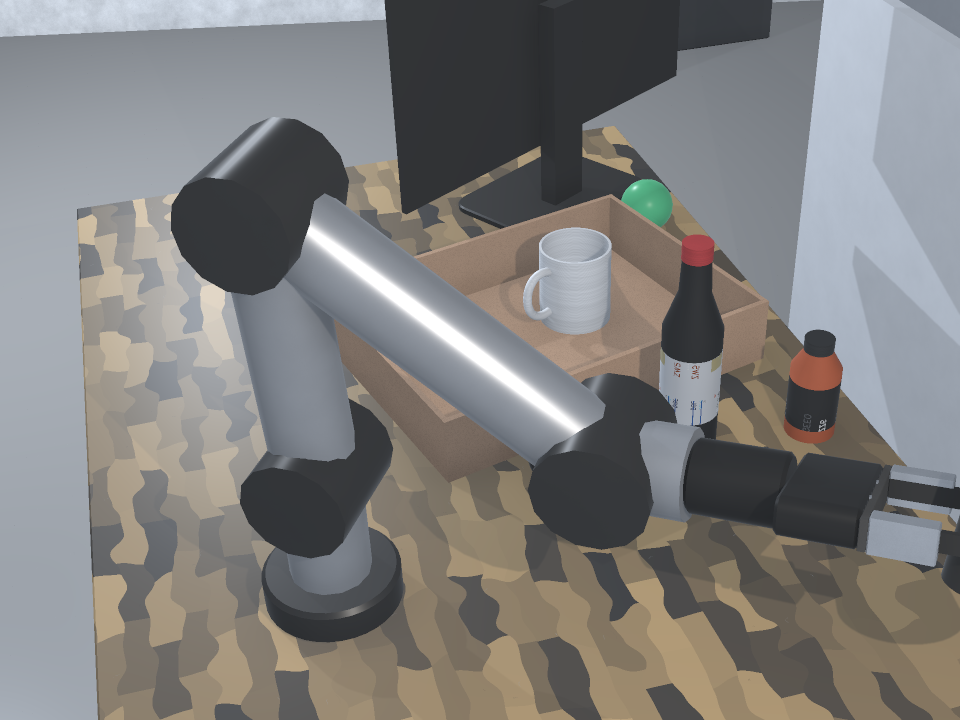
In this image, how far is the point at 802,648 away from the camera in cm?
112.5

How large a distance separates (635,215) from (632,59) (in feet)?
1.049

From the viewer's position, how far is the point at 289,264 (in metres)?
0.940

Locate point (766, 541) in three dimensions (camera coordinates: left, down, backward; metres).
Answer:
(-0.266, 0.169, -1.235)

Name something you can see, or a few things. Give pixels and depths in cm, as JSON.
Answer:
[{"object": "monitor", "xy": [517, 95], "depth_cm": 167.1}, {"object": "mug", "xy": [572, 284], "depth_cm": 149.0}]

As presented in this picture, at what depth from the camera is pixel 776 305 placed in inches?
111.68

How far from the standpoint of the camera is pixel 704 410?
1.311m

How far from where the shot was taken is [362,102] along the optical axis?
3.805 meters

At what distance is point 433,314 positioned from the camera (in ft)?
3.190

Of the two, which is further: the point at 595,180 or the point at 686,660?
the point at 595,180

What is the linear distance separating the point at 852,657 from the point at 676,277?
579mm

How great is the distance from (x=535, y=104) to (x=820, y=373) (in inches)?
23.08

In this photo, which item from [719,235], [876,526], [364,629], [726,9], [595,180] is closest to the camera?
[876,526]

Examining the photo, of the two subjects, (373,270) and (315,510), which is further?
(315,510)

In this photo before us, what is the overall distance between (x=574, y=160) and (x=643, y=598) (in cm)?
75.5

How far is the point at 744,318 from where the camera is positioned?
1.430 m

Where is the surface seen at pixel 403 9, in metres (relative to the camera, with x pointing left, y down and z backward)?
(0.085, -0.388, -1.472)

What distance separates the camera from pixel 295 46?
164.73 inches
